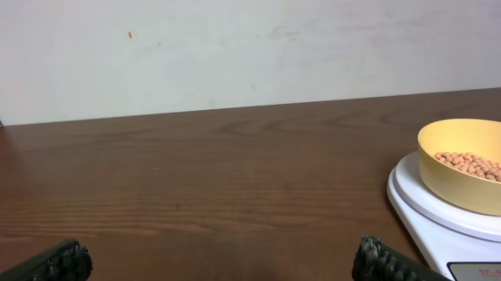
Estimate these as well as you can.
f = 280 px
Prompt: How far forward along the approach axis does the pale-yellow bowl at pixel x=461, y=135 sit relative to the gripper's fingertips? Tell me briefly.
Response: About 223 mm, forward only.

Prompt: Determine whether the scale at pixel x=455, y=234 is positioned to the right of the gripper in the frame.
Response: yes

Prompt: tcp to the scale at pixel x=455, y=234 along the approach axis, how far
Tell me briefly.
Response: 131 mm from the fingertips.

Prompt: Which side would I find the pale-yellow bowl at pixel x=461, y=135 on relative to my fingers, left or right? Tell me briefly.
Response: Right!

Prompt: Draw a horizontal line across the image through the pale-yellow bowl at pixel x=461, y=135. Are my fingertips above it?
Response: No.

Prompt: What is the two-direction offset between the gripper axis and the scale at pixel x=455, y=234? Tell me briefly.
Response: Shift 214 mm to the right and 105 mm down.

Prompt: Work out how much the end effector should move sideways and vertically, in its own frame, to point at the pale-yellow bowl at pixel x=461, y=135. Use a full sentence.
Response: It's 267 mm to the right and 44 mm down in the gripper's frame.

